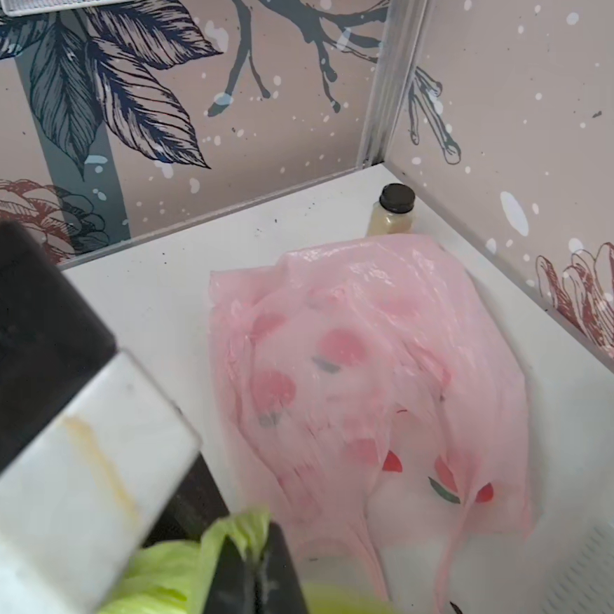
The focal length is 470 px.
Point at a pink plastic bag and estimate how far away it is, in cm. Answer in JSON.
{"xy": [370, 394], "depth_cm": 53.0}
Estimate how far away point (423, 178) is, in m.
0.804
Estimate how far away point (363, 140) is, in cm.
85.3
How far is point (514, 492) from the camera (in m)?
0.464
